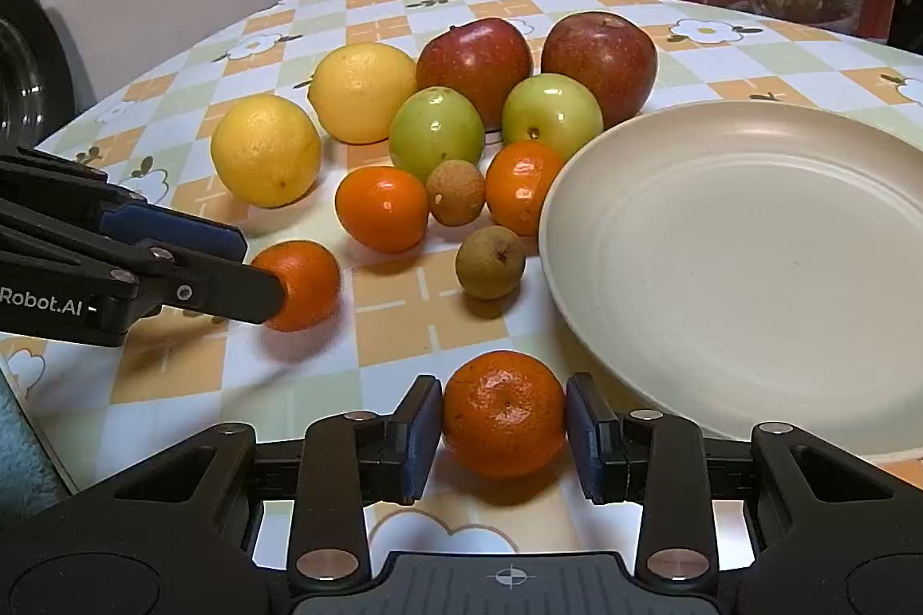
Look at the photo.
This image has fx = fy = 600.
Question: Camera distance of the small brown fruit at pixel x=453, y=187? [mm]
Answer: approximately 247 mm

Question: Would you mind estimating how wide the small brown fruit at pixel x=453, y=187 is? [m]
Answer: approximately 0.024 m

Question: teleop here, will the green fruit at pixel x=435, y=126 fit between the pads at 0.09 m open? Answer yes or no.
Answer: yes

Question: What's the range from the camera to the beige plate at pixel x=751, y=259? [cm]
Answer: approximately 22.4 cm

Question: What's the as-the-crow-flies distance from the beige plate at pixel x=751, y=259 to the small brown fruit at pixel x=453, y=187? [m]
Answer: approximately 0.126 m

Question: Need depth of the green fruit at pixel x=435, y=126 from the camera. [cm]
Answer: approximately 26.2 cm

